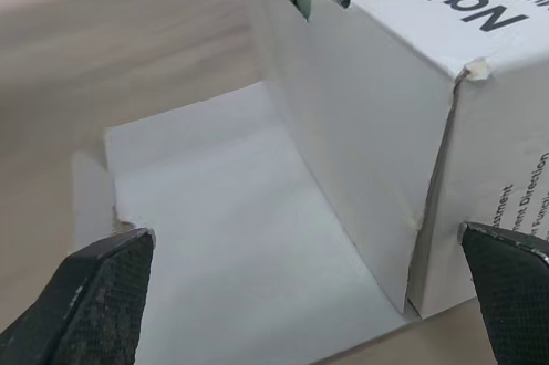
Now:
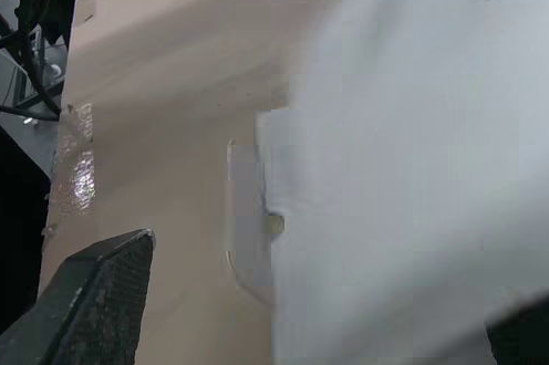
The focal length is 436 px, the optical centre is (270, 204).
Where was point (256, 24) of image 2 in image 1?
[121, 22]
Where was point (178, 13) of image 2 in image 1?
[45, 6]
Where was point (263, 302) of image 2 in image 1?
hidden
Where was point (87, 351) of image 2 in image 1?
on the gripper
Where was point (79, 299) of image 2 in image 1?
on the gripper
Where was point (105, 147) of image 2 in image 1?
out of view
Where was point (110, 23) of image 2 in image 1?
out of view
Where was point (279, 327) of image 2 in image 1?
hidden
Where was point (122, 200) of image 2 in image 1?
out of view
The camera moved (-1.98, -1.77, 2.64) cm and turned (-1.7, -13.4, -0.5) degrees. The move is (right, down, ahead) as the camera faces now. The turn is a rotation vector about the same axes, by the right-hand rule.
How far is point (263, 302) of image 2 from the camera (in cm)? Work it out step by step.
Same point in image 1: hidden, so can't triangulate
Depth ~ 13.6 cm
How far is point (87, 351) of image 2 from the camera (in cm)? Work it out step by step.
Same point in image 1: it moves with the camera, so can't triangulate
Depth ~ 6.5 cm
